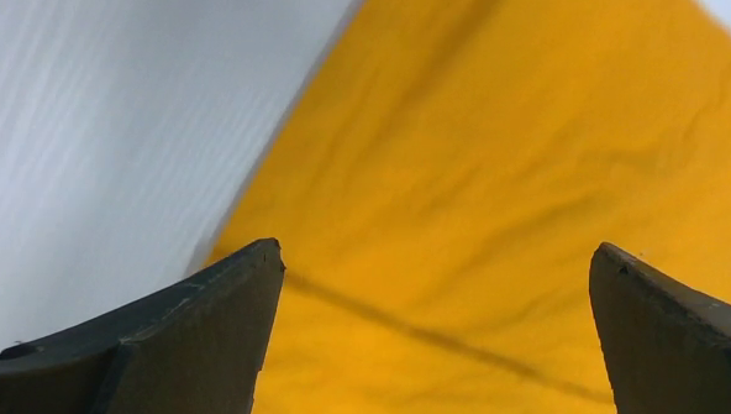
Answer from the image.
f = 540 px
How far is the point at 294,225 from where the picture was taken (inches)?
Approx. 9.8 inches
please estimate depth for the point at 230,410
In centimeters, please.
Approx. 12.1 centimeters
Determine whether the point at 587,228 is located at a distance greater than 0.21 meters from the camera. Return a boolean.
True
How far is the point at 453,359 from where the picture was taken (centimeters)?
Approx. 29.7 centimeters
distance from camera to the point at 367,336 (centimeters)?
Approx. 27.9 centimeters
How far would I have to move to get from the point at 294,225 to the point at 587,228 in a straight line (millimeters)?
Approx. 160 millimeters
